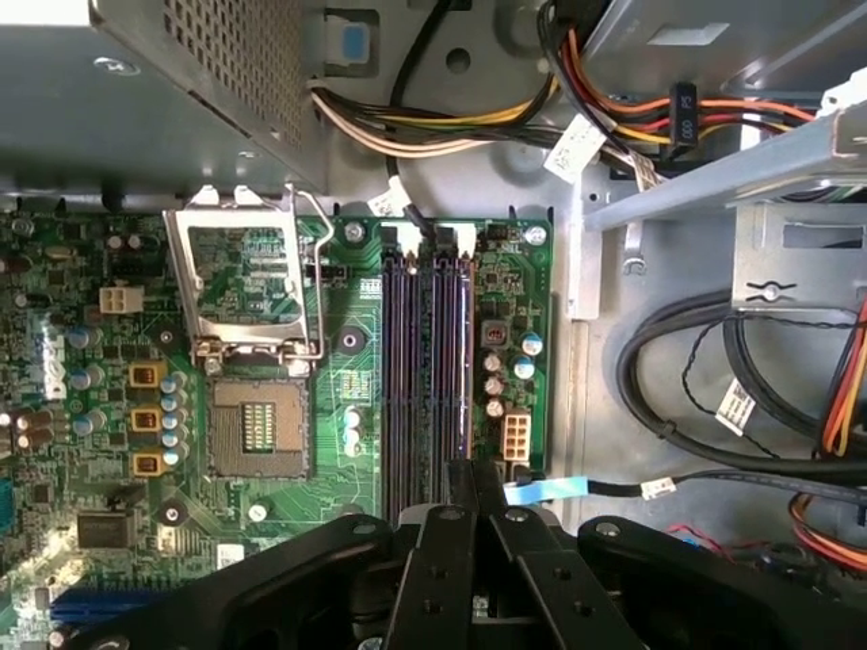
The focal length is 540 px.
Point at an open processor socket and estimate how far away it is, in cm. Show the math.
Location: (259, 427)
Edges: (210, 428), (307, 430)
Size in the image = √((307 − 210)² + (430 − 428)²) = 97 px
Physical size ≈ 4.0 cm
Distance = focal length × physical size / size in the image = 540 × 4.0 / 97 = 22.3 cm
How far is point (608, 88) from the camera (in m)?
0.189
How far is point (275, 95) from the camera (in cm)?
15.0
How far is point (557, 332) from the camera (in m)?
0.228
